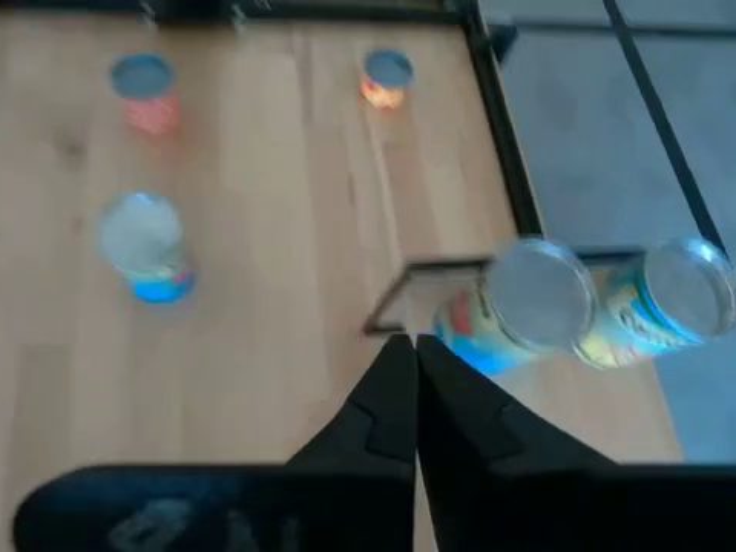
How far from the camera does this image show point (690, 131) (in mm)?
1984

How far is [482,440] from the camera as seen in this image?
6.2 cm

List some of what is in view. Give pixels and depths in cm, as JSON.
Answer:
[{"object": "shelf", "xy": [393, 293], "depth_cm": 39.5}]

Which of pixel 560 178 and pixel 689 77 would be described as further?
pixel 689 77

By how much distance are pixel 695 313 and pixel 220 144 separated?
48.2 cm

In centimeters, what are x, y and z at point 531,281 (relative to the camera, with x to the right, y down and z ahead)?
(9.6, 0.3, 29.5)

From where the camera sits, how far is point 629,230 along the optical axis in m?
1.735

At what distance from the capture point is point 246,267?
517 millimetres

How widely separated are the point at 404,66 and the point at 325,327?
1.121ft

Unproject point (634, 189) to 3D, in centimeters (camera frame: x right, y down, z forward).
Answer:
(96.2, -31.3, 181.2)

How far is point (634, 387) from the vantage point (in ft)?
1.280

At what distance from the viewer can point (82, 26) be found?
58.5 cm

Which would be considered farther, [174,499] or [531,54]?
[531,54]

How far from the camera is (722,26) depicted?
2.284 m

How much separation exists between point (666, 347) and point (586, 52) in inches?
82.08

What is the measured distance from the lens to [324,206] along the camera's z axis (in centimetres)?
56.1

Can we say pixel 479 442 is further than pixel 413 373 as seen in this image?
No

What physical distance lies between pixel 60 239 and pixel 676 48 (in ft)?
8.320
